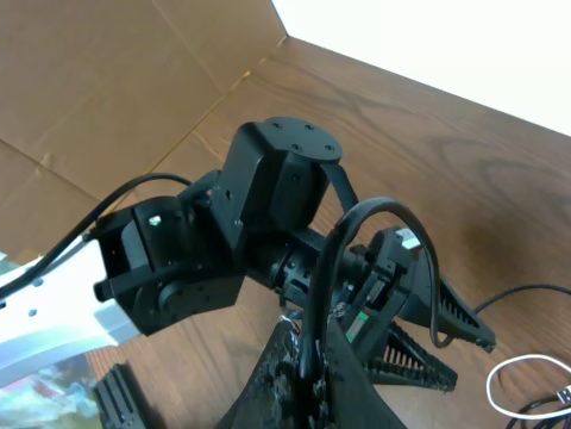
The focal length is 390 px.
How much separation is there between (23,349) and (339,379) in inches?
8.57

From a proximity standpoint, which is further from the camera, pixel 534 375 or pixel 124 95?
pixel 124 95

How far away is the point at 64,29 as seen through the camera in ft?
2.26

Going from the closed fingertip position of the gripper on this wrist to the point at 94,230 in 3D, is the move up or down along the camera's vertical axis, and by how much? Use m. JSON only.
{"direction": "up", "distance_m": 0.024}

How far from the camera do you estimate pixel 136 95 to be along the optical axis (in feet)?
2.69

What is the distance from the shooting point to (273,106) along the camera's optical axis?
2.805 feet

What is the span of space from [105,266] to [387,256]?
176 millimetres

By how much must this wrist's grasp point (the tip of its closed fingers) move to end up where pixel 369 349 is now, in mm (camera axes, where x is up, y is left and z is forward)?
(-57, -53, 164)

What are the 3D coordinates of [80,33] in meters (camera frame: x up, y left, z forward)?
(0.325, 0.369, 0.704)

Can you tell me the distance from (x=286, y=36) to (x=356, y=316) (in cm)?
87.3

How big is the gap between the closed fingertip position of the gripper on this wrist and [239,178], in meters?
0.16

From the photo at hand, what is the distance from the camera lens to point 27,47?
26.40 inches

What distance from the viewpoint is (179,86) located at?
34.06 inches

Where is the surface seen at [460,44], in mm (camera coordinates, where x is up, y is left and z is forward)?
(254, -263, 562)

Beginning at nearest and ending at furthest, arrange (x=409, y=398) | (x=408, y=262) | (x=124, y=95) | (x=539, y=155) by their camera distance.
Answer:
(x=408, y=262), (x=409, y=398), (x=539, y=155), (x=124, y=95)

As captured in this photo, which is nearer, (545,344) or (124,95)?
(545,344)

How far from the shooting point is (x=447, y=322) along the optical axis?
249 millimetres

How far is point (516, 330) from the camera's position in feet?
1.50

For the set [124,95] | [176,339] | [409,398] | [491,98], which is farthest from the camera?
[124,95]

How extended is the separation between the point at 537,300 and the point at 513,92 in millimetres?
306

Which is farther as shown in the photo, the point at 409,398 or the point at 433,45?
the point at 433,45

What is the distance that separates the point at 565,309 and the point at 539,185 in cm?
17.5

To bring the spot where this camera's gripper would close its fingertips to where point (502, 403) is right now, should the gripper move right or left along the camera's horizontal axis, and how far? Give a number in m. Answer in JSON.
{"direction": "right", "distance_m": 0.246}

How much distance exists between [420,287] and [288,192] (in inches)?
4.23

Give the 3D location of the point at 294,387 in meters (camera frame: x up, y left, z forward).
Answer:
(-0.031, -0.002, 0.069)

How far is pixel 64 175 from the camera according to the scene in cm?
81.9

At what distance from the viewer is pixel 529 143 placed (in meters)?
0.56
